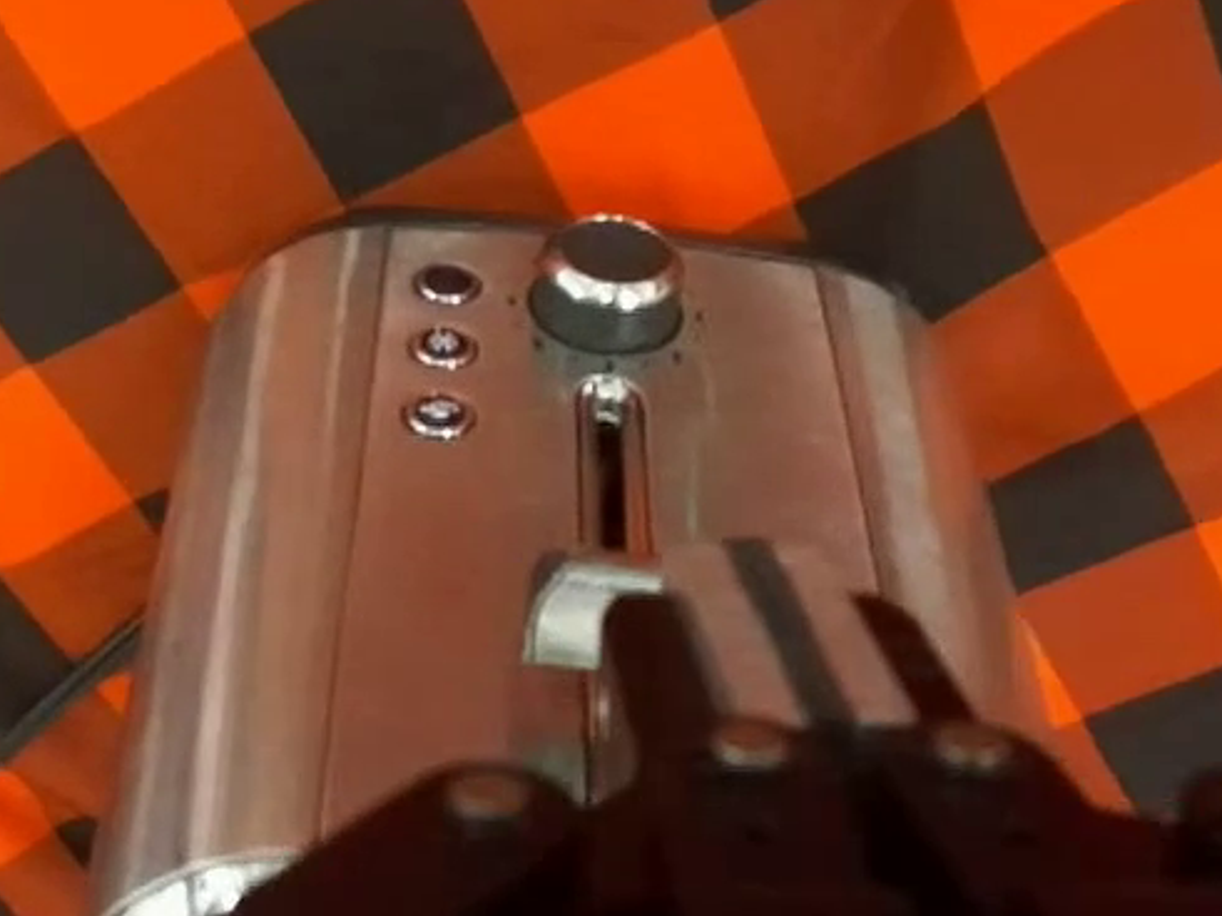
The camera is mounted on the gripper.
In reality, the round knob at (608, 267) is 25 millimeters wide.
